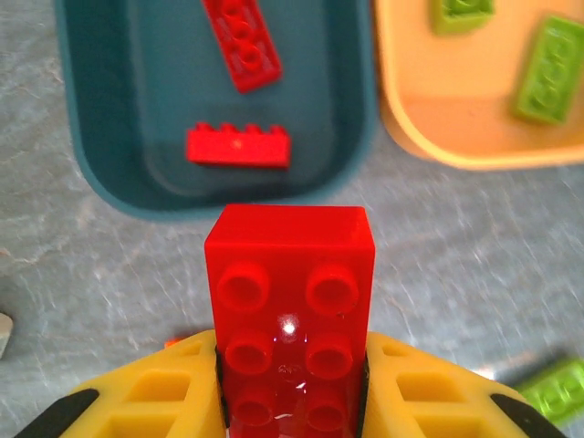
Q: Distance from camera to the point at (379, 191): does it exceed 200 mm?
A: yes
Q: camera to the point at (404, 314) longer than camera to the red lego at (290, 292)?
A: yes
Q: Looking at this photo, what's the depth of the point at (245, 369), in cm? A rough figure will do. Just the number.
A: 7
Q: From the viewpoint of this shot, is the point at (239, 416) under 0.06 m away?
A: no
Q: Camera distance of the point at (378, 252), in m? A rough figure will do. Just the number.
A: 0.27
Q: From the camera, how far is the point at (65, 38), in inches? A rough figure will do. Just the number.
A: 7
